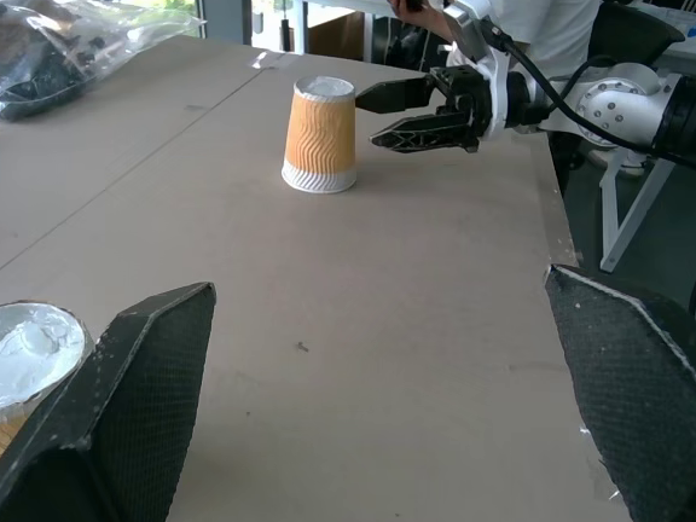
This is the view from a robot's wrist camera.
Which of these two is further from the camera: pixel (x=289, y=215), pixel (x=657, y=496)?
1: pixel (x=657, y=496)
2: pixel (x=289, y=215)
2
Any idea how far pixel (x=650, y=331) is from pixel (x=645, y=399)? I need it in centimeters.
1.0 centimetres
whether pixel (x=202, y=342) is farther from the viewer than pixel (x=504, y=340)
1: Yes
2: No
2
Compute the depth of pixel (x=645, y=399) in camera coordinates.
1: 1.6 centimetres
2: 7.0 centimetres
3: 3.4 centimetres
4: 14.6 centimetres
2
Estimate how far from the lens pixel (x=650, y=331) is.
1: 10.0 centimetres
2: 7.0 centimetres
2
